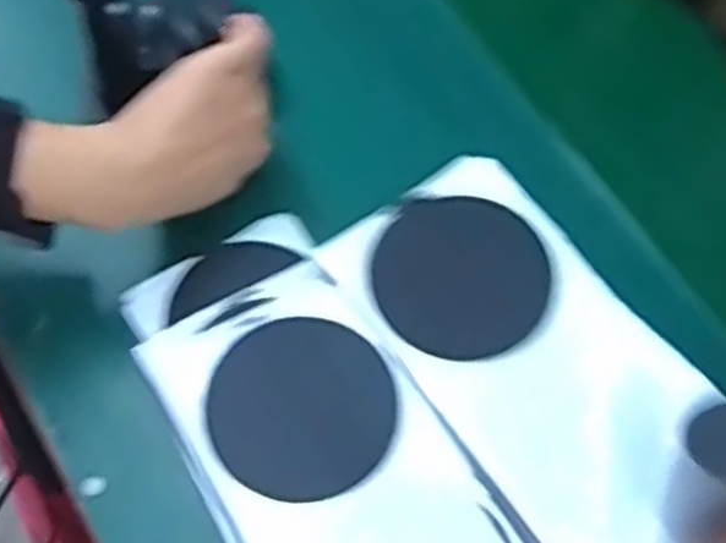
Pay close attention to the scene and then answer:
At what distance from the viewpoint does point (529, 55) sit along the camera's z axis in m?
0.743

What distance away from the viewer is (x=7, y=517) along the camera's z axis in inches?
42.88

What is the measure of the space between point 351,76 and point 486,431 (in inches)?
14.02

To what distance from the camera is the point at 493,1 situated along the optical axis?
75.6cm

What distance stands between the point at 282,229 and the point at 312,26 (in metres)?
0.235

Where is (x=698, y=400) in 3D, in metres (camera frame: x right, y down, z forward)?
(0.152, 0.059, 0.425)

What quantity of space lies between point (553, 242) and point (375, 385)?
0.403 feet

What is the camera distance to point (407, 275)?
0.480 meters

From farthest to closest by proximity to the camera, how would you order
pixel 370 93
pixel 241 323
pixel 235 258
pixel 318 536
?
pixel 370 93
pixel 235 258
pixel 241 323
pixel 318 536

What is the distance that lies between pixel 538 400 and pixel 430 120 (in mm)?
329

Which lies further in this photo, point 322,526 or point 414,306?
point 414,306

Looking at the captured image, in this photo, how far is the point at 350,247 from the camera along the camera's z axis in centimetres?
48.3

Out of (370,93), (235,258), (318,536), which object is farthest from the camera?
(370,93)

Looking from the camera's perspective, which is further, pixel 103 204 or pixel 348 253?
pixel 348 253

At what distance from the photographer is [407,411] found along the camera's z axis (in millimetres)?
440

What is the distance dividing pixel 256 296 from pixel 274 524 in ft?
0.420

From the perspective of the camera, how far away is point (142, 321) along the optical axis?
491mm

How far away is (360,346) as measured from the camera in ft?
1.485

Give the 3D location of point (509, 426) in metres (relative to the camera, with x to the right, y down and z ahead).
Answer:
(0.072, 0.076, 0.449)

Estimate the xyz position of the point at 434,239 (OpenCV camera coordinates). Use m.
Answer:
(0.036, -0.016, 0.482)

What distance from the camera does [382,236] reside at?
19.07 inches

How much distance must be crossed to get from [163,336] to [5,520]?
0.756 meters
